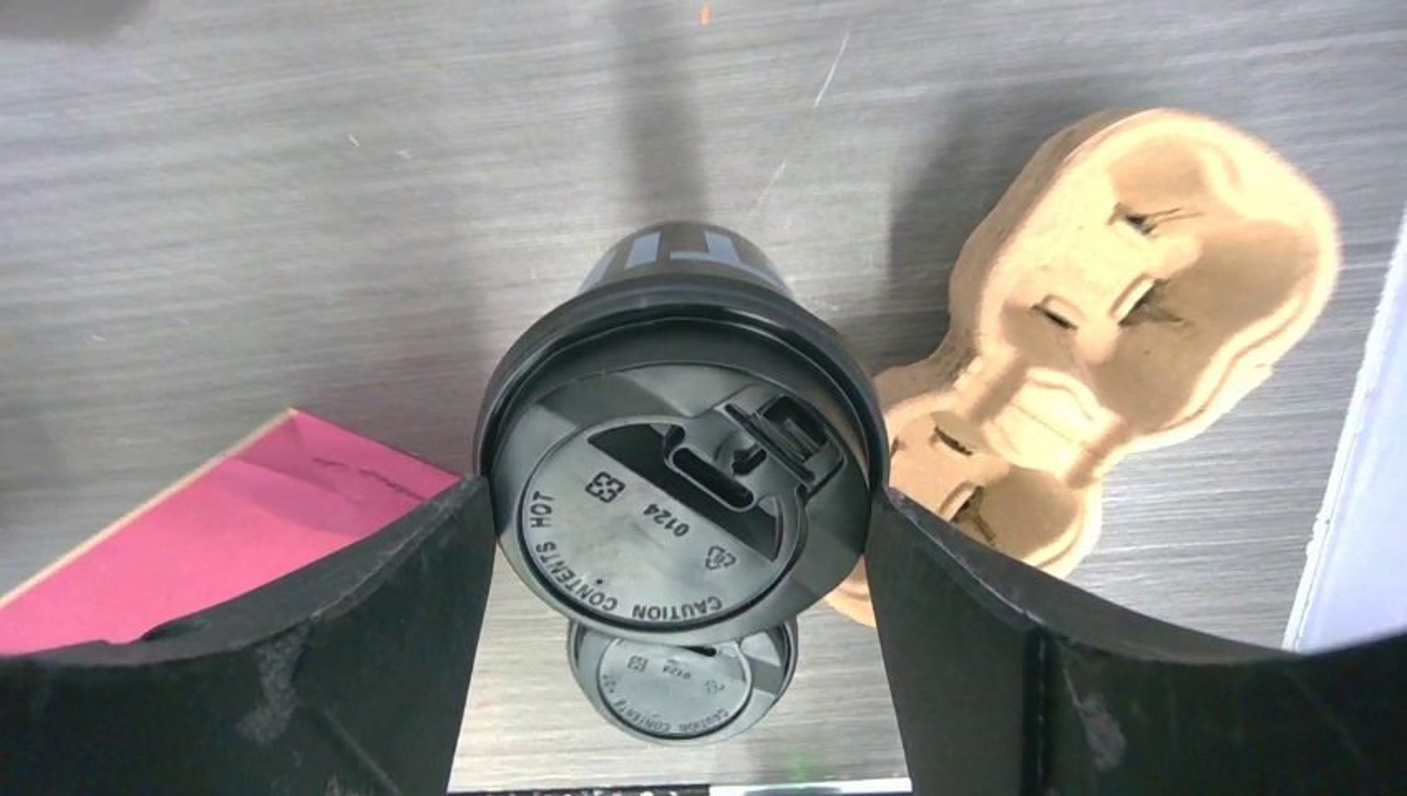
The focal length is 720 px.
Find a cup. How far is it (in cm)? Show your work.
Location: (672, 498)
Edge pixels: (544, 319), (821, 596)
Size in pixels = √((821 − 544)² + (596 − 319)²) = 392 px
True size ≈ 8.2 cm
Depth = focal length × true size ÷ size in pixels = 720 × 8.2 ÷ 392 = 15.1 cm
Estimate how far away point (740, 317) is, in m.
0.14
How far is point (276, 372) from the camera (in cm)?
34.0
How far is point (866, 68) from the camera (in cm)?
28.3
